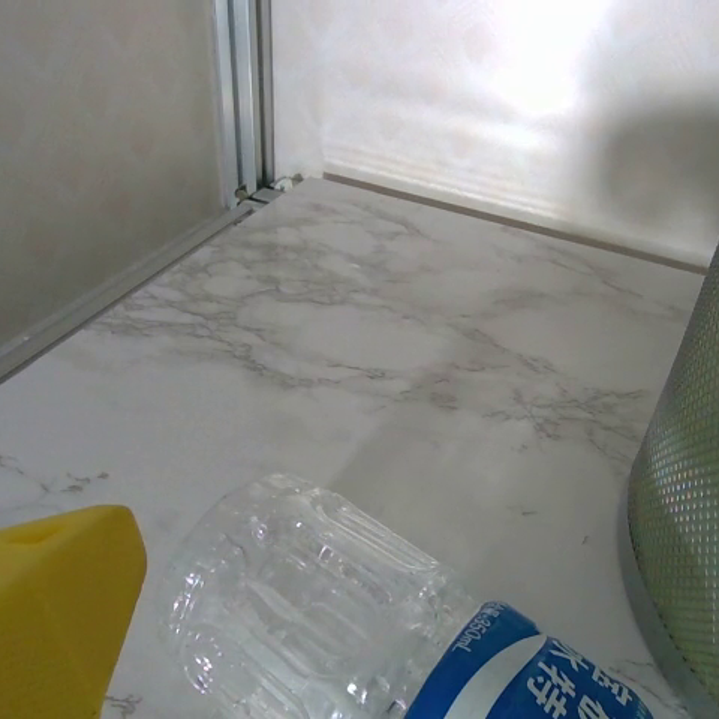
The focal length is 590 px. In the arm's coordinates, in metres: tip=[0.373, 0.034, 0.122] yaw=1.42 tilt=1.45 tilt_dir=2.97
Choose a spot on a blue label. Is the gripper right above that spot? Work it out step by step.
Blue label: pixel (502, 670)
Spot straight below the gripper: (401, 689)
Error right in the picture ≈ 0.023 m
Error up in the picture ≈ 0.003 m
Picture right, in the arm's axes = (cos(yaw), sin(yaw)) = (cos(1.42), sin(1.42)) = (0.150, 0.989)
Picture up, in the arm's axes = (-sin(yaw), cos(yaw)) = (-0.989, 0.150)
Move = error right × picture right + error up × picture up = 0.023 × (0.150, 0.989) + 0.003 × (-0.989, 0.150) = (0.000, 0.023) m
Goal = tip + move = (0.373, 0.034) + (0.000, 0.023) = (0.373, 0.057) m
Length of the move = √(0.000² + 0.023²) = 0.023 m
Lined up (within 0.02 m)? 0.023 ≥ 0.02, so no
